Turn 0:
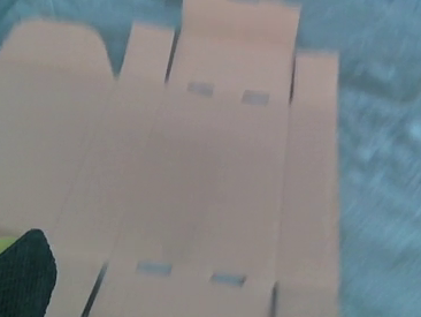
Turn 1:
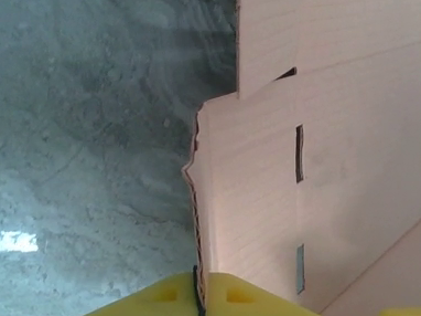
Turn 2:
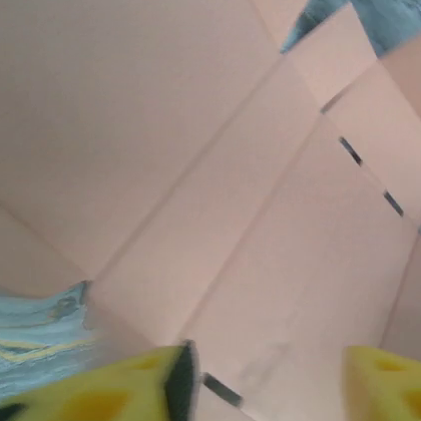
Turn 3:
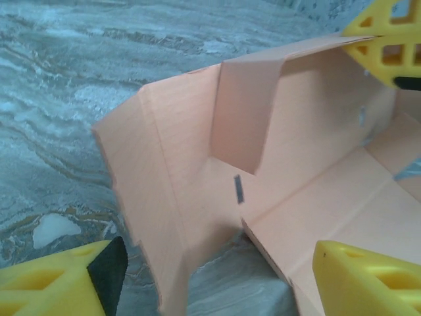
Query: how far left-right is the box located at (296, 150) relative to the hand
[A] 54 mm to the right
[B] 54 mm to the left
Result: [A] 54 mm to the right
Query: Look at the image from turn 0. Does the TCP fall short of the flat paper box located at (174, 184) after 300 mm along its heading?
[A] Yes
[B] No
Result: [B] No
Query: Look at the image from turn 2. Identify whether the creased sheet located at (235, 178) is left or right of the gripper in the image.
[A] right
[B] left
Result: [B] left
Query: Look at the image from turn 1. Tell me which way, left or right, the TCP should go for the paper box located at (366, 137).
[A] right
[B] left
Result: [A] right
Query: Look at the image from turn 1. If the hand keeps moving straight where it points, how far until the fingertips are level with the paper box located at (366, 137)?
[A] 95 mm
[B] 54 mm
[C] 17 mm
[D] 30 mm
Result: [A] 95 mm
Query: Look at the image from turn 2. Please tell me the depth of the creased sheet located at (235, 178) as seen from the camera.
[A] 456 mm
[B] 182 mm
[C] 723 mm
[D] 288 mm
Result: [B] 182 mm
